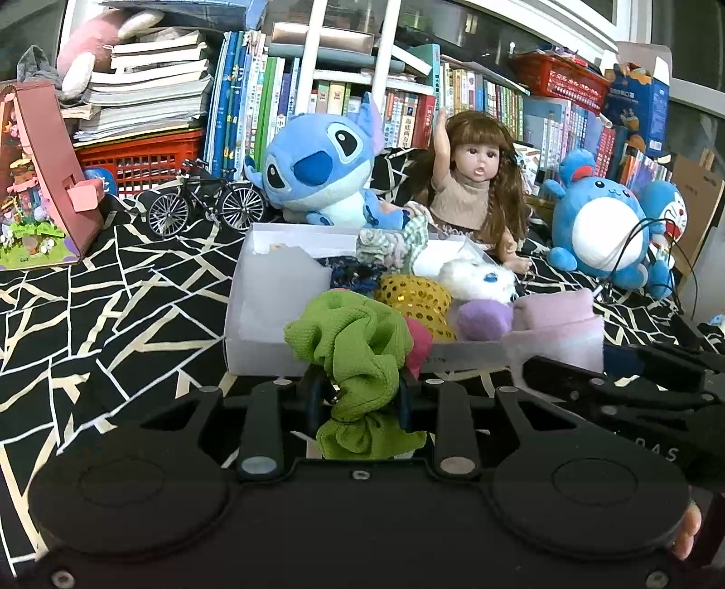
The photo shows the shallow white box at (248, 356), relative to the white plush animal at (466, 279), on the left.
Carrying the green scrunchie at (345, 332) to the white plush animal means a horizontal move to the right in the frame.
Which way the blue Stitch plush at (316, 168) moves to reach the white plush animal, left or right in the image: right.
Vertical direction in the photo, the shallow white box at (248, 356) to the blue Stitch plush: up.
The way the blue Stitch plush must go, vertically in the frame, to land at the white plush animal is down.
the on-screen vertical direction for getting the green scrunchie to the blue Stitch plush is up
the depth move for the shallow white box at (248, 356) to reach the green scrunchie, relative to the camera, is closer
